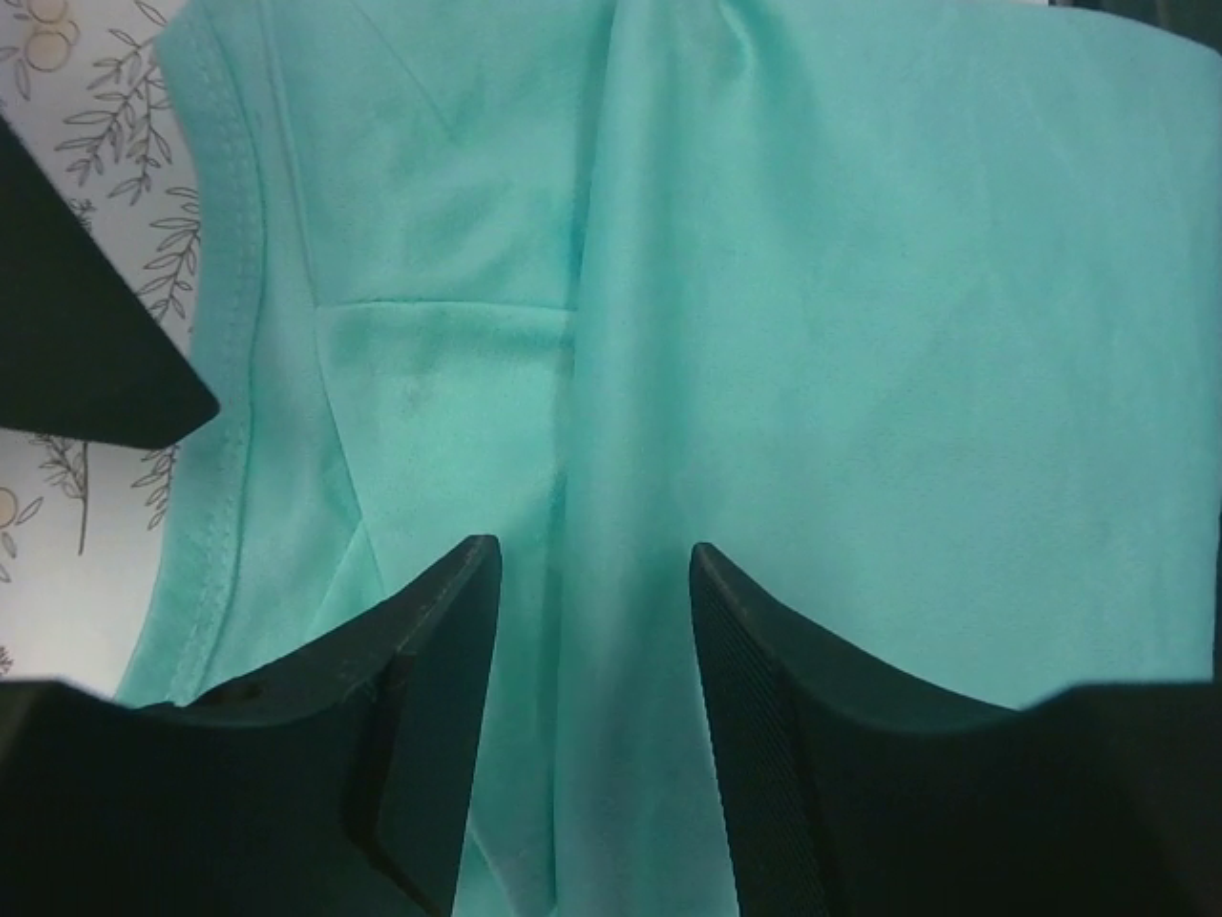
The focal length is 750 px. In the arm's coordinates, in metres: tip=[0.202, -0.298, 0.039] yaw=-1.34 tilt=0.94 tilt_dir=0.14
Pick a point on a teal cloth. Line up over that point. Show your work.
Teal cloth: at (833, 291)
Where the gripper would land: (586, 554)
Offset right in the image ≈ 0.055 m
Offset up in the image ≈ 0.058 m
Image right, in the arm's axes = (cos(yaw), sin(yaw)) = (cos(-1.34), sin(-1.34)) = (0.229, -0.973)
Image up, in the arm's axes = (-sin(yaw), cos(yaw)) = (0.973, 0.229)
Move = offset right × image right + offset up × image up = 0.055 × (0.229, -0.973) + 0.058 × (0.973, 0.229) = (0.069, -0.040) m
New position = tip + move = (0.202, -0.298) + (0.069, -0.040) = (0.271, -0.338) m
Length of the move = √(0.069² + (-0.040)²) = 0.080 m
Lined up before moving (within 0.02 m)? 0.080 ≥ 0.02, so no
